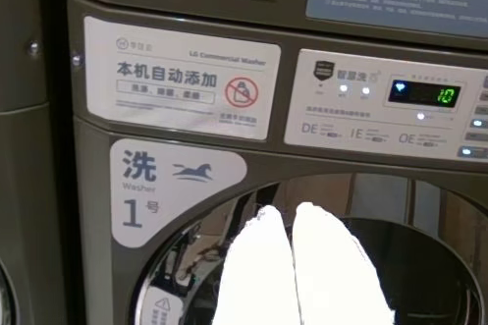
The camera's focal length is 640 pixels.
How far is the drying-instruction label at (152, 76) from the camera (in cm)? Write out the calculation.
Real size ≈ 18.8 cm
Edge pixels: (85, 66), (273, 94)
Size in pixels = √((273 − 85)² + (94 − 66)²) = 190 px
Depth = focal length × real size / size in pixels = 640 × 18.8 / 190 = 63.3 cm
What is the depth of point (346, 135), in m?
0.666
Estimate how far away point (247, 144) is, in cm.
67.7
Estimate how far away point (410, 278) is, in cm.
82.2
